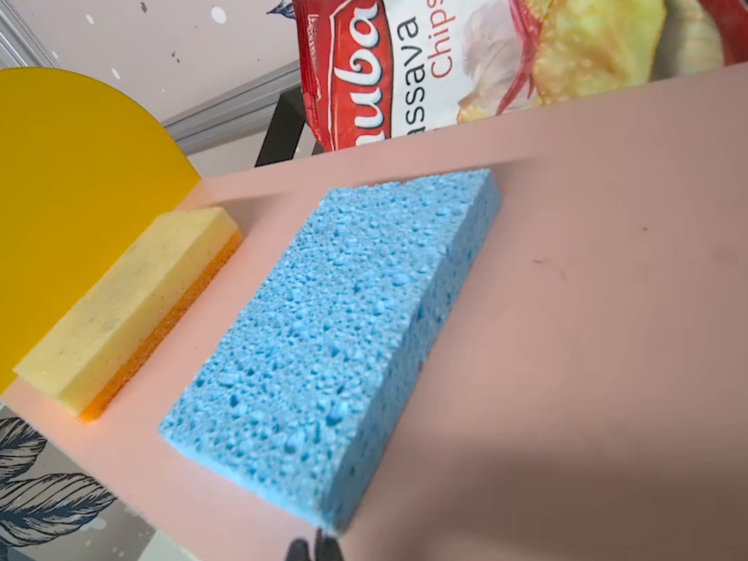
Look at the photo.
The pink top board or the blue sponge, farther from camera?
A. the blue sponge
B. the pink top board
A

How much does the blue sponge measure along its longest side?
A. 4.6 inches
B. 10.8 inches
C. 7.1 inches
A

